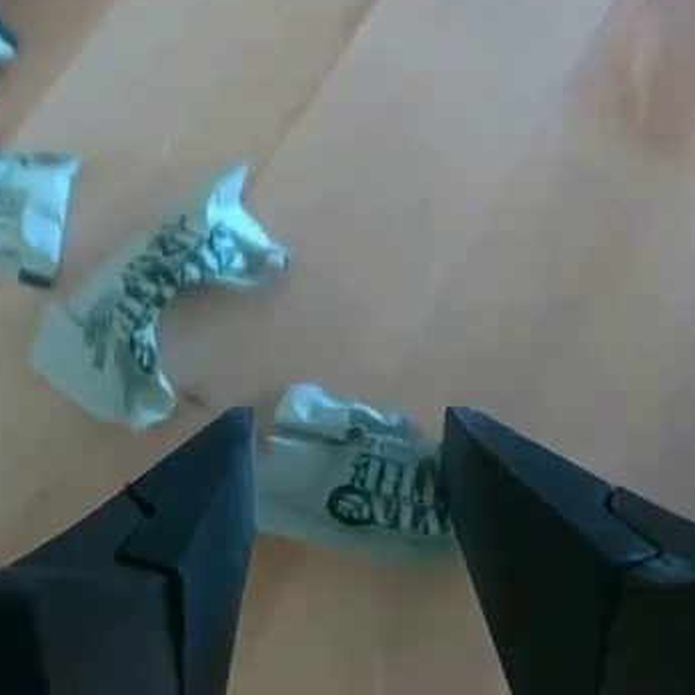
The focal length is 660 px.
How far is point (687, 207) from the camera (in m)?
0.13
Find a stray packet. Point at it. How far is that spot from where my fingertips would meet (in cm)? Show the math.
Where the fingertips would meet: pixel (366, 444), depth ≈ 10.9 cm
Stray packet: pixel (349, 483), depth ≈ 10.3 cm
Ahead = object depth − fingertip depth = 10.3 − 10.9 = -0.6 cm
Right of the fingertips ≈ -0.3 cm
Down from the fingertips ≈ 0.5 cm
Total distance = √(ahead² + right² + down²) = √((-0.6)² + (-0.3)² + 0.5²) = 0.8 cm
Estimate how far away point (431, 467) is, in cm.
10.6
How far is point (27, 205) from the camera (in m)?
0.12
